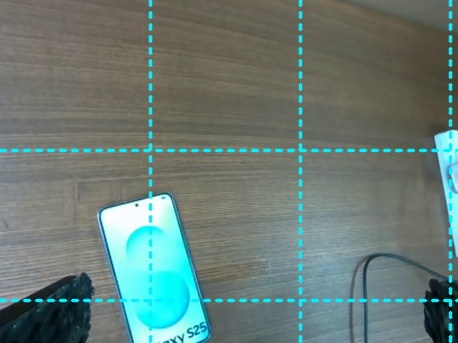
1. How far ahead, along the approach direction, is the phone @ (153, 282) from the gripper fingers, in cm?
18.0 cm ahead.
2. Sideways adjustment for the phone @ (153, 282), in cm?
My estimate is 10.0 cm to the left.
